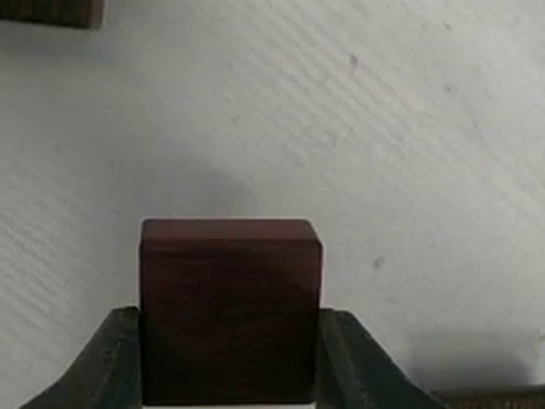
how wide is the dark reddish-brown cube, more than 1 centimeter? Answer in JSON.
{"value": true}
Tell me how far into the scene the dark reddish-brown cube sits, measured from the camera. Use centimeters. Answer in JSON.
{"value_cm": 14.5}
